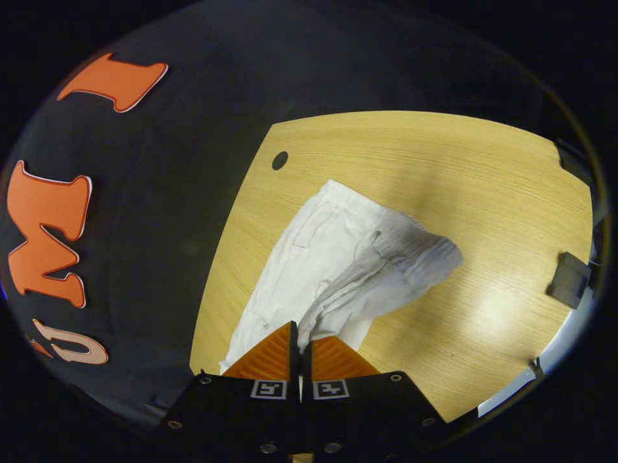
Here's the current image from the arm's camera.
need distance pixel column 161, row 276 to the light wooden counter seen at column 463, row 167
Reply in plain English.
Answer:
The real-world distance between pixel column 161, row 276 and the light wooden counter seen at column 463, row 167 is approximately 69.3 cm.
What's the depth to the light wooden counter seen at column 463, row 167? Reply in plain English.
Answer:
The range from the camera to the light wooden counter seen at column 463, row 167 is 20.5 cm.
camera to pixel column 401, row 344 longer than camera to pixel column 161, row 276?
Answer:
nope
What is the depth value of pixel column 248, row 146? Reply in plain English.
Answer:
Seen from the camera, pixel column 248, row 146 lies at a depth of 53.5 cm.
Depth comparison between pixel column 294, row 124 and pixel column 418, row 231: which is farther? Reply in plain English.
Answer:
Depth comparison of pixel column 294, row 124 and pixel column 418, row 231: the farther is pixel column 294, row 124.
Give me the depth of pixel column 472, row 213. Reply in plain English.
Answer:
The camera is separated from pixel column 472, row 213 by 18.9 cm.
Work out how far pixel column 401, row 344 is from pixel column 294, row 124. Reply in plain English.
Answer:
Pixel column 401, row 344 and pixel column 294, row 124 are 59.2 cm apart.
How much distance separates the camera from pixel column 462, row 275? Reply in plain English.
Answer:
Seen from the camera, pixel column 462, row 275 lies at a depth of 17.8 cm.
